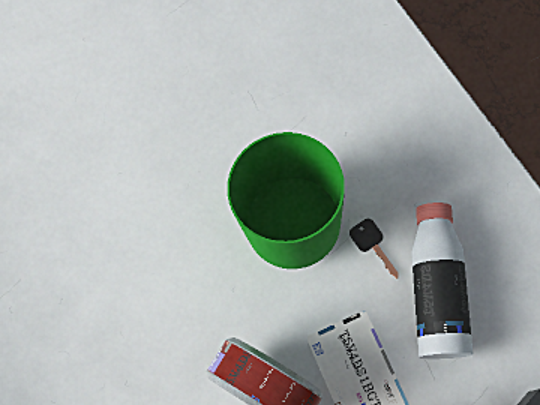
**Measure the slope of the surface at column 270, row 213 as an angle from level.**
0°

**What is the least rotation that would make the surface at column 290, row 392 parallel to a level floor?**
32°

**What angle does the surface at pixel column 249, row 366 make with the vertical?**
75°

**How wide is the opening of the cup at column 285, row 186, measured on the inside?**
84 millimeters

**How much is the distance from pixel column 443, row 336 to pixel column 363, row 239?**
112 millimeters

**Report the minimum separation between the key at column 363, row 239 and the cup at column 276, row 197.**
8 millimeters

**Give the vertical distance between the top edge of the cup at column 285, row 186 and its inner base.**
94 millimeters

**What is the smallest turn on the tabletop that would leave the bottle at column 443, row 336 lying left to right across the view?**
90°

